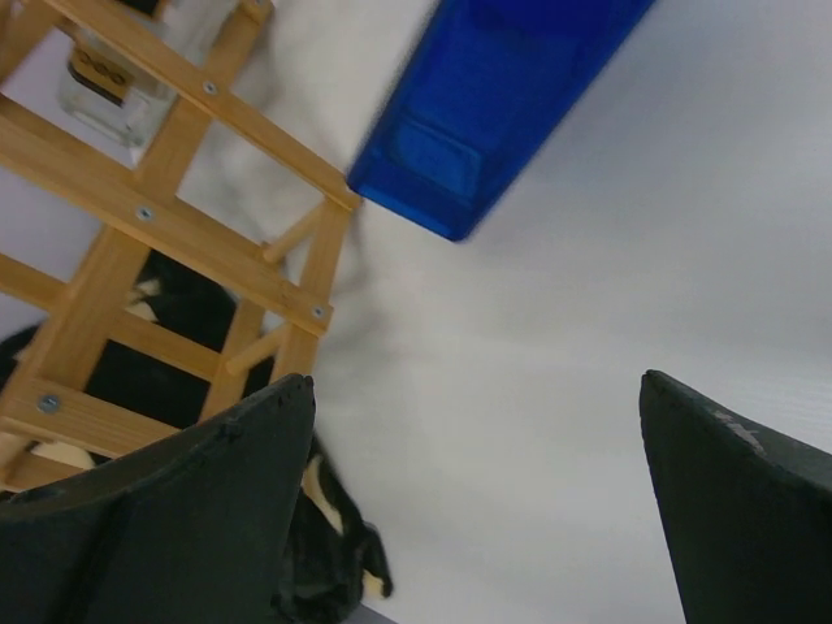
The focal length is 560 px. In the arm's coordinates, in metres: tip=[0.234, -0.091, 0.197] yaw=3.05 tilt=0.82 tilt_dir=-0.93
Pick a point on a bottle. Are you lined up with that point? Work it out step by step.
Bottle: pixel (111, 96)
Going straight down, the gripper lands at: (684, 258)
Offset right in the image ≈ -0.372 m
Offset up in the image ≈ 0.091 m
Image right, in the arm's axes = (cos(yaw), sin(yaw)) = (cos(3.05), sin(3.05)) = (-0.996, 0.091)
Image up, in the arm's axes = (-sin(yaw), cos(yaw)) = (-0.091, -0.996)
Move = offset right · image right + offset up · image up = -0.372 · (-0.996, 0.091) + 0.091 · (-0.091, -0.996) = (0.362, -0.124) m
New position = tip + move = (0.234, -0.091) + (0.362, -0.124) = (0.596, -0.215) m
Distance to move = √(0.362² + (-0.124)²) = 0.383 m
Lined up (within 0.02 m)? 0.383 ≥ 0.02, so no
